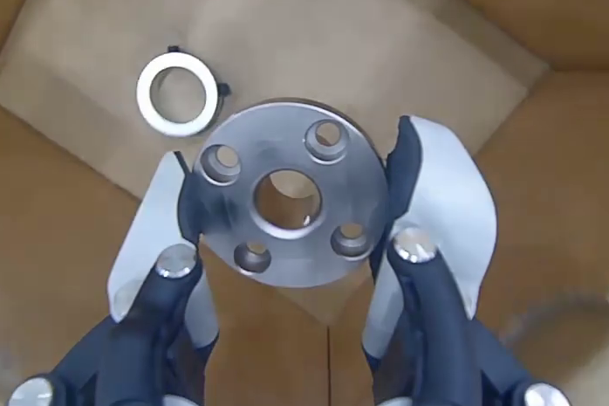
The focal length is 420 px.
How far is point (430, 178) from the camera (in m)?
0.090
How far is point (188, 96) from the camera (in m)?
0.262
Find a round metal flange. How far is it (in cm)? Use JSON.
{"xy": [296, 136], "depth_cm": 10.5}
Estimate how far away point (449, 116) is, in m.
0.254
